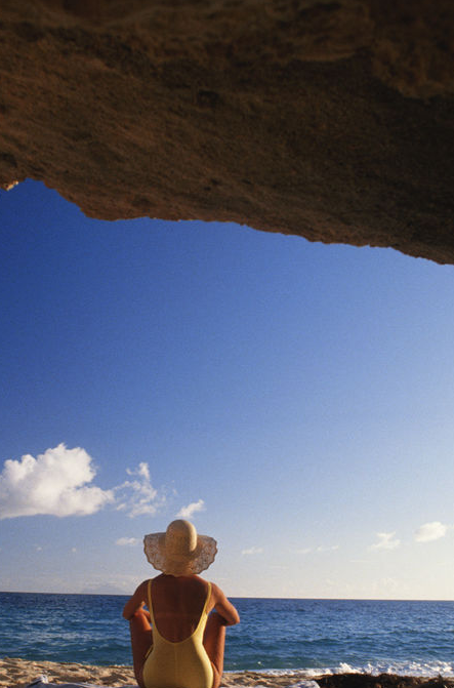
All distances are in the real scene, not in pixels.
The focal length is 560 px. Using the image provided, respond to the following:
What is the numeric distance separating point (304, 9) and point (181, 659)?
555cm

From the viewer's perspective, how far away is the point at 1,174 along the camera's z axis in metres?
2.83

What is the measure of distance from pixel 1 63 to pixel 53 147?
491 millimetres

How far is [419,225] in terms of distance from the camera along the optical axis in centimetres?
297

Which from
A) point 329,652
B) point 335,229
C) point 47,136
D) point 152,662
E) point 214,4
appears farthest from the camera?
point 329,652

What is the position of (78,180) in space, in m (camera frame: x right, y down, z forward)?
(-0.75, -0.77, 2.83)

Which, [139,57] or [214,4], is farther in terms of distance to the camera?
[139,57]

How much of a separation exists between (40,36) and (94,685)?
19.6 feet

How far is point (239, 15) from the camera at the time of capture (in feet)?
5.99

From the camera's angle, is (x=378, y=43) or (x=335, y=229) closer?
(x=378, y=43)

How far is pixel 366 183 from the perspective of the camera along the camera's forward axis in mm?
2698

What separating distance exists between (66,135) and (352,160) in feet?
3.99

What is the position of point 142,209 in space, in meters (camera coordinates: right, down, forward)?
(-0.46, -0.68, 3.05)

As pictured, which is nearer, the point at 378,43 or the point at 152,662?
the point at 378,43

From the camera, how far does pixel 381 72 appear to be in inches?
79.9

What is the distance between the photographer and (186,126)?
7.87ft

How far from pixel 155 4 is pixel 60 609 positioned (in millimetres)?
36261

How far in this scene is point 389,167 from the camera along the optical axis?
2.63 meters

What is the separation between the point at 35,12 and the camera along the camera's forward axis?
1.76m

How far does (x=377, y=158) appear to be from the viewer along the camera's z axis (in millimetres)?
2569

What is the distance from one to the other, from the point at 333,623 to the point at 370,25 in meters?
29.7

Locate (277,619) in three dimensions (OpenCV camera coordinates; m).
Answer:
(2.63, 14.65, 27.96)

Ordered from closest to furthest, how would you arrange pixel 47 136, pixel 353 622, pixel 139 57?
pixel 139 57
pixel 47 136
pixel 353 622
